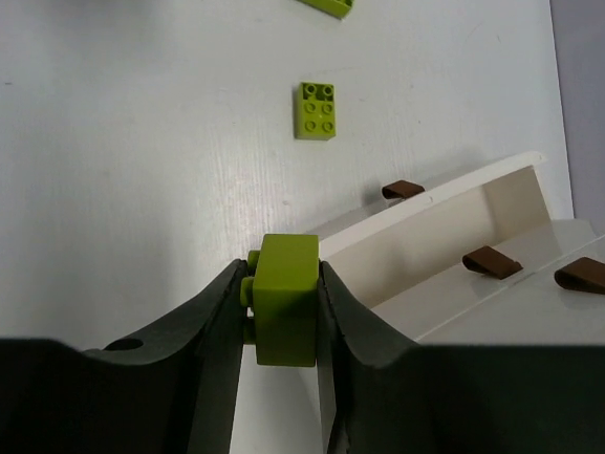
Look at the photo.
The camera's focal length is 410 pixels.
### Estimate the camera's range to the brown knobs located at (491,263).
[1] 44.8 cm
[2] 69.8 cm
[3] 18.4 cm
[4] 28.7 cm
[4] 28.7 cm

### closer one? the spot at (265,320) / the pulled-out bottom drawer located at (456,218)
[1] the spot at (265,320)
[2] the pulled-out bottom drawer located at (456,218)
[1] the spot at (265,320)

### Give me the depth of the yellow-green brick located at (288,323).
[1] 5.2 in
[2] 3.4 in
[1] 5.2 in

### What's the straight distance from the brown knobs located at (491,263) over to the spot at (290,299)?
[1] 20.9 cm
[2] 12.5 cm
[1] 20.9 cm

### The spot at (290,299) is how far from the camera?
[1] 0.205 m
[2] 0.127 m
[2] 0.127 m

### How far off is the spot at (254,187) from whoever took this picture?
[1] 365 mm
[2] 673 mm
[1] 365 mm

